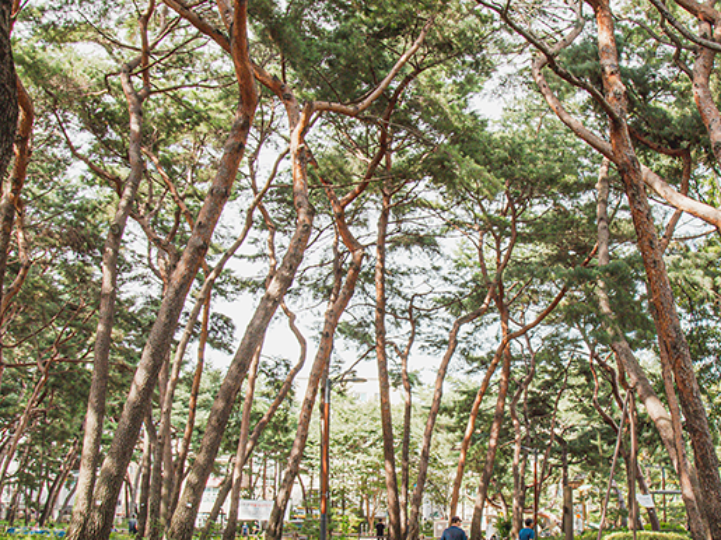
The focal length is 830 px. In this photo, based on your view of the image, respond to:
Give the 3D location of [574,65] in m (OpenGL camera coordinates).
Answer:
(3.42, 3.27, -12.81)

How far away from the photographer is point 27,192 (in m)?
18.0

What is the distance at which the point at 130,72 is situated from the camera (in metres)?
12.9

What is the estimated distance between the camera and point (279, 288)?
11.7m

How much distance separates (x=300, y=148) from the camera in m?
12.5

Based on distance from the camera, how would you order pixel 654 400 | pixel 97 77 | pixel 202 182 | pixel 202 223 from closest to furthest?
pixel 202 223, pixel 654 400, pixel 97 77, pixel 202 182

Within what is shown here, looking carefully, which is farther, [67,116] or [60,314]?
[60,314]

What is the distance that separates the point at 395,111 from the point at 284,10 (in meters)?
3.21

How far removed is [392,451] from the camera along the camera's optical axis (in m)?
19.7

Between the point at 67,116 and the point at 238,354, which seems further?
the point at 67,116

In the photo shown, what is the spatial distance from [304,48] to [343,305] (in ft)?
17.8

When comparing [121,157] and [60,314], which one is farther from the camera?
[60,314]

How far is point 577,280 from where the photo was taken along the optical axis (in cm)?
1331

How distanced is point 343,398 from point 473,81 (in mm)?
23705

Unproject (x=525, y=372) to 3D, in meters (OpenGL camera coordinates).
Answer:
(5.74, -3.55, -28.25)

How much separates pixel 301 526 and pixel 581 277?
97.6 feet

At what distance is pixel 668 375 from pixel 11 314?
14.4m

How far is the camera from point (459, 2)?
12.2 metres

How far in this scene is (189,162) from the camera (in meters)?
17.7

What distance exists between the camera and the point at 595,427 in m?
31.5

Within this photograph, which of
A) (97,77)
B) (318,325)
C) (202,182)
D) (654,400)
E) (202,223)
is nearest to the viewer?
(202,223)

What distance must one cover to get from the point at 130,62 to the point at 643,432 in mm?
20761

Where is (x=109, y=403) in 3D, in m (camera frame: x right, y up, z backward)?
(-9.06, -4.87, -31.58)
